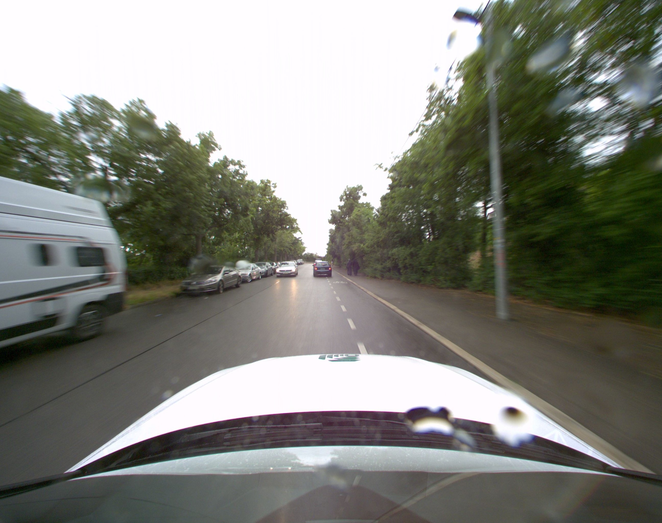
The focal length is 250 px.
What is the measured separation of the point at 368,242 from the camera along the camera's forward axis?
822 inches

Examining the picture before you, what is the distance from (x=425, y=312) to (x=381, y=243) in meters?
15.2

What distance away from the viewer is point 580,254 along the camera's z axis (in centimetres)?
702

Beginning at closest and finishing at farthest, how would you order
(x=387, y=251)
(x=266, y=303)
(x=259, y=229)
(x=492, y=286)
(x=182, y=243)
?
1. (x=266, y=303)
2. (x=492, y=286)
3. (x=387, y=251)
4. (x=182, y=243)
5. (x=259, y=229)

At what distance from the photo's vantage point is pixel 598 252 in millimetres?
6678

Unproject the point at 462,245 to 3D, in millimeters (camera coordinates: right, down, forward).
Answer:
(6350, -703, 12441)

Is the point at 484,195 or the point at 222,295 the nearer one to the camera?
the point at 484,195

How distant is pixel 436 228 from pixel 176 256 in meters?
22.1

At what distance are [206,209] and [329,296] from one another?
27.6 feet

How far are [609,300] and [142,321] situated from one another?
12216 mm

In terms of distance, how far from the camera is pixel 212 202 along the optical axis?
14.5 m

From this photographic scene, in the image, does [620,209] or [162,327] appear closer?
[620,209]

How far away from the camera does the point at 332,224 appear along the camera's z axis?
33.2 metres

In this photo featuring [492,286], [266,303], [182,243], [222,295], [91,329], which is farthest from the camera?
[182,243]

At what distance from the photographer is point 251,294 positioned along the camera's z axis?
11551 mm

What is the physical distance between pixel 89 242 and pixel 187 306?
4.15m

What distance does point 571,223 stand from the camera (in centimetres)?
600

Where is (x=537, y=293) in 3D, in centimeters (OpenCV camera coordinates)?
(626, 101, 768)

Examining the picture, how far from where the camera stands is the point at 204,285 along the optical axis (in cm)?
1160

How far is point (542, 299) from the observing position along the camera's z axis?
7761 millimetres

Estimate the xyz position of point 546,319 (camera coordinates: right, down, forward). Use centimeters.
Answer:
(494, 137, 580)

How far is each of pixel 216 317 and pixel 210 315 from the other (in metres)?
0.62

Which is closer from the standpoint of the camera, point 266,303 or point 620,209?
point 620,209
